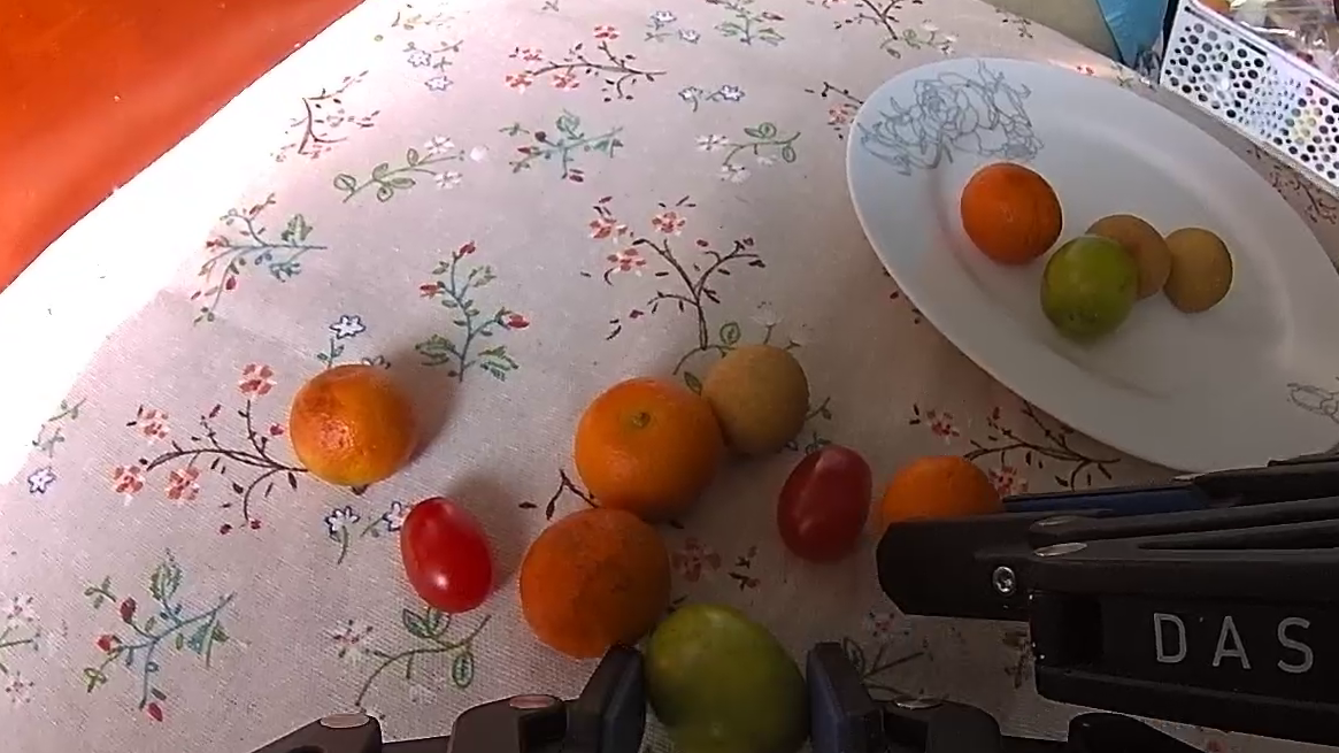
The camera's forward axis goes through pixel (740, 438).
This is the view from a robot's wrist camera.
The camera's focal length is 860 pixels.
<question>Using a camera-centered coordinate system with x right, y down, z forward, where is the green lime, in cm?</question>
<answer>(-0.1, 3.9, 14.3)</answer>
